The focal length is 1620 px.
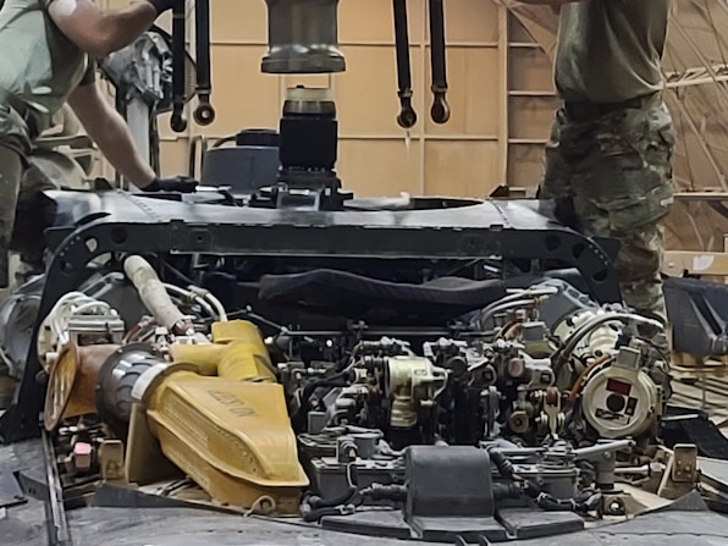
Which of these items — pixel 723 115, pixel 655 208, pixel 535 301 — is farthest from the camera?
pixel 723 115

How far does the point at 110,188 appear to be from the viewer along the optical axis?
21.1 feet

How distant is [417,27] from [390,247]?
21.3m

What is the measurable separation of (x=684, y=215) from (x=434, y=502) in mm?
22246

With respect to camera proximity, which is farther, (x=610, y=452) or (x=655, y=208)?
(x=655, y=208)

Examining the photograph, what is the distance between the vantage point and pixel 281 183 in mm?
5571

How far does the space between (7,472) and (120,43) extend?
6.97 ft

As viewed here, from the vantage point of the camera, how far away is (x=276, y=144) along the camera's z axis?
783 cm

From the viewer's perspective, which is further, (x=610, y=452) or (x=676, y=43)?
(x=676, y=43)

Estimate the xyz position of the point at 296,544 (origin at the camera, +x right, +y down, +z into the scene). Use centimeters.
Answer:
(-14, 55, 334)

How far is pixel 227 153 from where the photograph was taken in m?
7.51

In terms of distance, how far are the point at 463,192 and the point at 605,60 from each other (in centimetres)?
2108

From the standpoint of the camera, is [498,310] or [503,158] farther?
[503,158]

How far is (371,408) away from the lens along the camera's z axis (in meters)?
4.15

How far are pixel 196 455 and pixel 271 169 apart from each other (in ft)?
12.4

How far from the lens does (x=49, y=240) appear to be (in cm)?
511

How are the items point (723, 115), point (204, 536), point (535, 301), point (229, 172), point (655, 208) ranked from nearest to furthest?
point (204, 536) → point (535, 301) → point (655, 208) → point (229, 172) → point (723, 115)

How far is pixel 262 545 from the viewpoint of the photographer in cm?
330

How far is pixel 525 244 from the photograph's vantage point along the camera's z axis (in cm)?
514

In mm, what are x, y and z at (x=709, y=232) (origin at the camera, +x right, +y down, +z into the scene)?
(5266, -621, 24950)

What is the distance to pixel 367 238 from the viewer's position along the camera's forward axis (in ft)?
16.6

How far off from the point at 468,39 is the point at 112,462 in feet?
76.9

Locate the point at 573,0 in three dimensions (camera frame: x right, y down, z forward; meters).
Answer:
(0.73, -0.94, 5.60)
